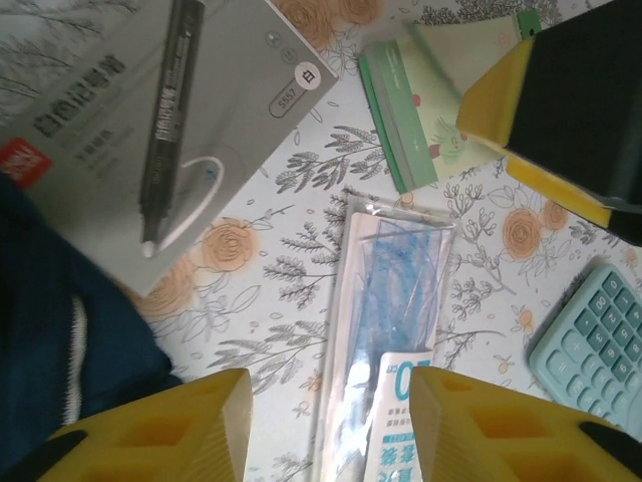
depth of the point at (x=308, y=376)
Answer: ~234 millimeters
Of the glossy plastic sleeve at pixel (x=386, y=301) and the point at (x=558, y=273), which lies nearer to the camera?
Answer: the glossy plastic sleeve at pixel (x=386, y=301)
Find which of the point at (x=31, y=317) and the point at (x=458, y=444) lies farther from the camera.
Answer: the point at (x=31, y=317)
